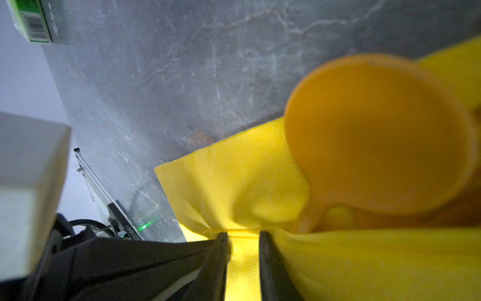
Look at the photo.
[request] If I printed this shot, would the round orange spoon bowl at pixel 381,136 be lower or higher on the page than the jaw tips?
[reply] higher
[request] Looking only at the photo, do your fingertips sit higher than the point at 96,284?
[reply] yes
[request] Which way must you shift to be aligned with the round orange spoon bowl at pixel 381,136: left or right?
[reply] right
